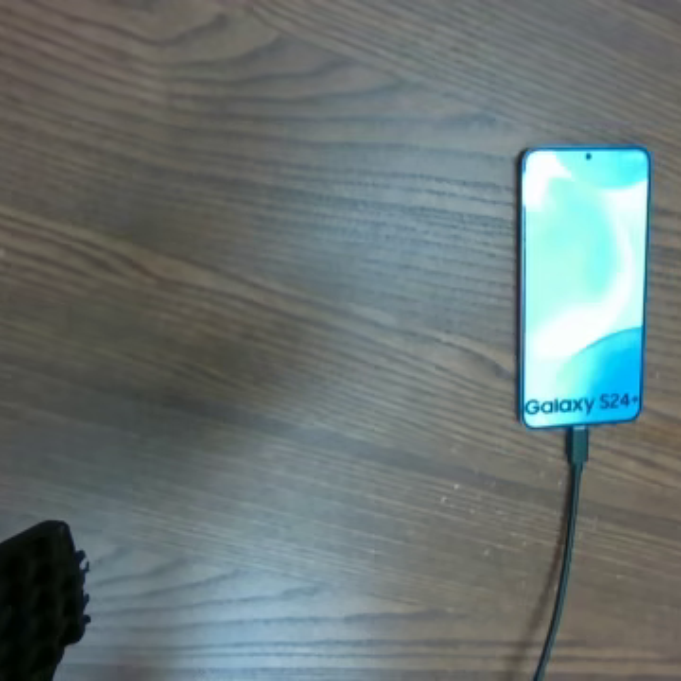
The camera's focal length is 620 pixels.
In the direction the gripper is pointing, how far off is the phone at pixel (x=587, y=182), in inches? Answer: about 10.6 in
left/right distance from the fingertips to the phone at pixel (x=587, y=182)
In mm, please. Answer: 116 mm right
